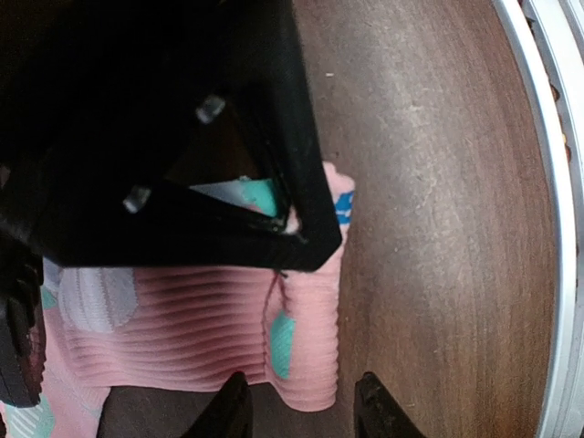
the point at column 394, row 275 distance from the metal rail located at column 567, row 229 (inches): 3.4
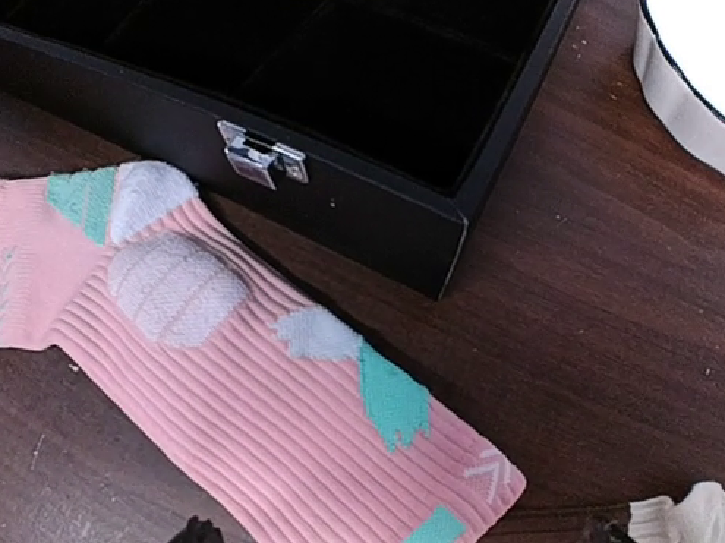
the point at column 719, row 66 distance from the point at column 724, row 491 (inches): 9.3
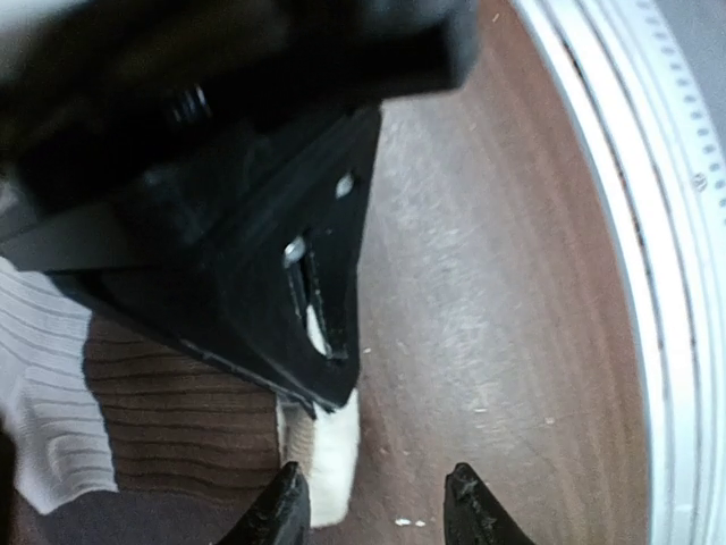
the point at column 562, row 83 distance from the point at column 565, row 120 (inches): 0.8
